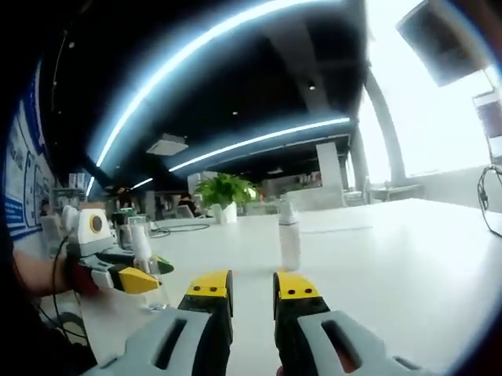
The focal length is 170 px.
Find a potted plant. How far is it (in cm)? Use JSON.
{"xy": [222, 191], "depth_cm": 93.5}
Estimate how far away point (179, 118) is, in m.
2.773
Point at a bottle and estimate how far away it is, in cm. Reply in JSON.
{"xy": [288, 215], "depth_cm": 26.7}
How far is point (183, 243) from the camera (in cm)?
54.4
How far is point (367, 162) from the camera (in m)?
2.913
